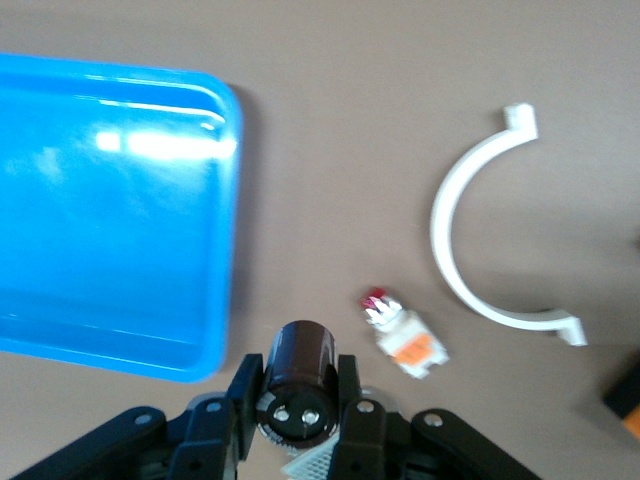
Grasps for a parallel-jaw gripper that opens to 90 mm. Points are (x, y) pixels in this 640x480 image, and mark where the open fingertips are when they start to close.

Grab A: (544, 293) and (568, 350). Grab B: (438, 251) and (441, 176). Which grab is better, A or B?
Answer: A

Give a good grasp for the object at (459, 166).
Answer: [[420, 258], [461, 247]]

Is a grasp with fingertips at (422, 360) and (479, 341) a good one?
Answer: No

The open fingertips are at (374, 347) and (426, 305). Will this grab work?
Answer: Yes

